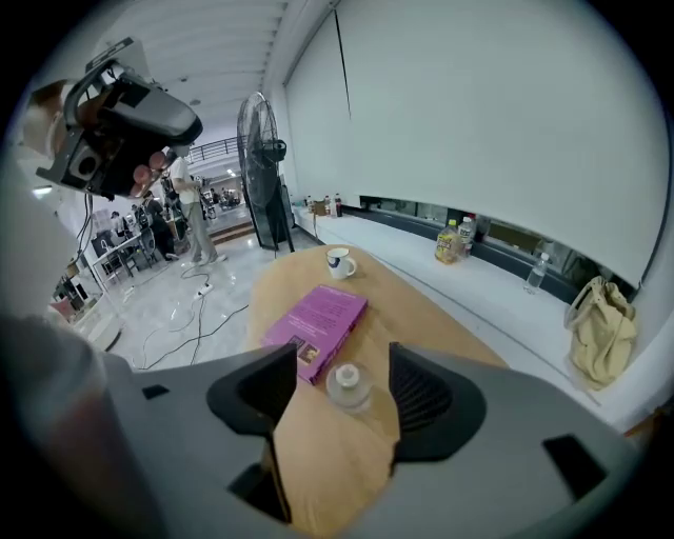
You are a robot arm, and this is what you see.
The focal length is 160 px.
Can you see whether the white mug at (339, 262) or the book at (320, 316) is farther from the camera? The white mug.
How far away does the standing fan at (257, 147) sit from the point where this was shot? Measure in millimetres. Approximately 826 mm.
whether the point at (264, 216) is farther from the viewer than the point at (379, 222)
Write 1 for yes and 0 for no. 1
checking depth order, the point at (300, 241) or the point at (379, 281) nearer the camera? The point at (379, 281).
What's the z-distance of the point at (359, 178) from the camera? Measure in millimetres. Approximately 1178 mm.
Where along the depth axis is the point at (278, 157), counting from the camera? Measure in millimetres. Approximately 930 mm.
What's the camera depth reading for the point at (403, 203)? Measure in millimetres. Approximately 1196 mm.
Estimate the real-world distance between the point at (264, 216) and the standing fan at (257, 147). Measure in millimetres. Approximately 1125 mm.
